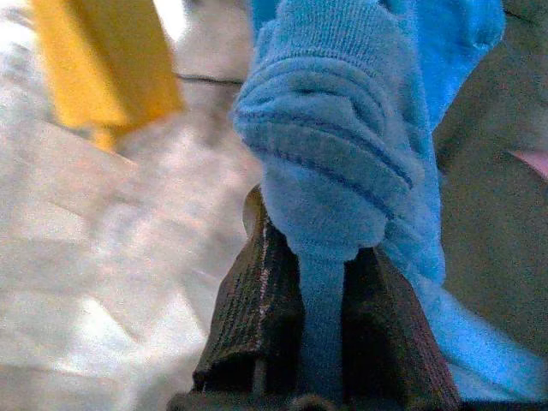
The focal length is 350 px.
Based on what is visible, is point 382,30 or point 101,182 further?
point 101,182

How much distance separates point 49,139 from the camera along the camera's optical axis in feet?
3.130

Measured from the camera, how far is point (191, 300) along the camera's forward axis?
76.8cm

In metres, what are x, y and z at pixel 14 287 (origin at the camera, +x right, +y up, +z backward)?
(-0.582, -0.187, -0.779)

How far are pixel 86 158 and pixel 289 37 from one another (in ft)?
3.273

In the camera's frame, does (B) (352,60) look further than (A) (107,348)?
No

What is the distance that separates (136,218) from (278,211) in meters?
0.856

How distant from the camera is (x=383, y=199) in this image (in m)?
0.063

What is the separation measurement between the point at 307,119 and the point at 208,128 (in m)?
0.979

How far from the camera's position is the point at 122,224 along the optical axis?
842mm

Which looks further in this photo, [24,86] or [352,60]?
[24,86]

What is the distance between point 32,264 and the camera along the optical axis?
31.46 inches

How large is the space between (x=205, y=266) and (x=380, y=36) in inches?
30.47

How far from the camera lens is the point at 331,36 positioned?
0.070 meters

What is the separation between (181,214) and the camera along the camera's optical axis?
0.861 meters

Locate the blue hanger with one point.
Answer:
[322, 334]

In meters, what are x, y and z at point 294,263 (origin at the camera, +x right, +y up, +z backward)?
(0.004, -0.011, -0.062)

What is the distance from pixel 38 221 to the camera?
2.761ft
